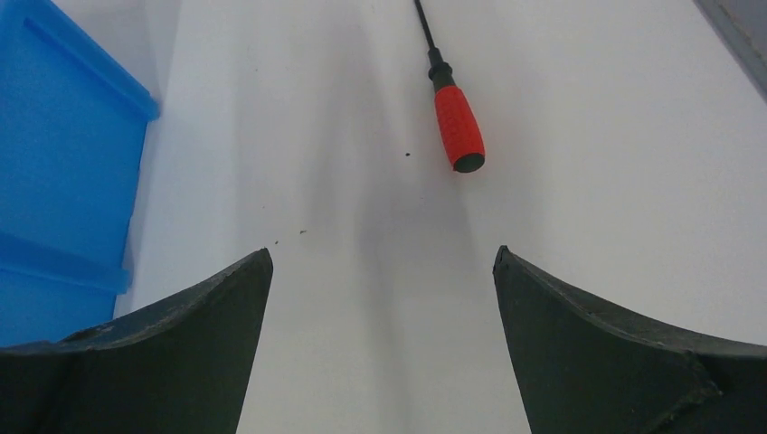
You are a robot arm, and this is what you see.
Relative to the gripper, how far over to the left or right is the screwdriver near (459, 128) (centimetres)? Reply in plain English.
The left-right offset of the screwdriver near (459, 128) with respect to the end effector is 4.4 cm to the right.
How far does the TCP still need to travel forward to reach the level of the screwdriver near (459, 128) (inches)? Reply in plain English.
The remaining forward travel before the fingers are even with the screwdriver near (459, 128) is 4.0 in.
